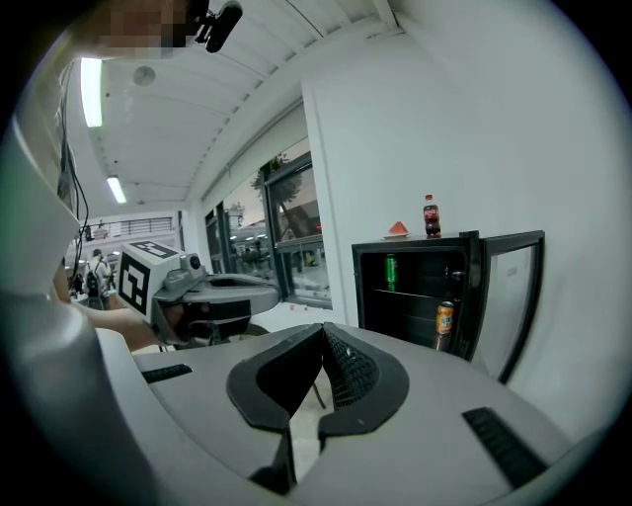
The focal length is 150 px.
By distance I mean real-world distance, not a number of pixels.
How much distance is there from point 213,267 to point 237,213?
73.68 inches

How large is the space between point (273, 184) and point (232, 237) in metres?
1.429

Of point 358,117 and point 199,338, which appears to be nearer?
point 199,338

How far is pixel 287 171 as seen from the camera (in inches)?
56.05

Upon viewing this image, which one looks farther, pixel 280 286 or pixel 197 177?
pixel 197 177

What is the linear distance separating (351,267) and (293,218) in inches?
35.76

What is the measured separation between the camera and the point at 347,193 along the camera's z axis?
33.97 inches

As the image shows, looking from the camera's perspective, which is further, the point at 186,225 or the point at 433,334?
the point at 186,225

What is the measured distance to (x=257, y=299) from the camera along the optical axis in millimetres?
149

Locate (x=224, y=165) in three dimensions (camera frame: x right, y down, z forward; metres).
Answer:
(-1.687, -1.509, 2.052)

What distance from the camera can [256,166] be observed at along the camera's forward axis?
1645 millimetres

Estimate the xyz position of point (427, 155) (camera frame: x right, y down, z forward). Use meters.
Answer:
(0.499, -0.479, 0.563)

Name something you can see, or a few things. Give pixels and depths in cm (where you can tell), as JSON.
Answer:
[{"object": "cola bottle", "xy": [432, 216], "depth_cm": 50.0}, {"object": "orange can", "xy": [444, 320], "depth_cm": 43.6}, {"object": "green can", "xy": [389, 272], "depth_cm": 57.3}, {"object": "black mini fridge", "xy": [419, 296]}, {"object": "red watermelon slice", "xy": [398, 231], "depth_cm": 62.1}]

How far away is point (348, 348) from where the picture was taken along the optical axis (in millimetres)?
80

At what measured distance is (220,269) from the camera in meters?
2.933

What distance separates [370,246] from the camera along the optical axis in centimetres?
47.5

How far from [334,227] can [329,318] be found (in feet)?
2.772

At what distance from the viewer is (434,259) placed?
52.4 centimetres
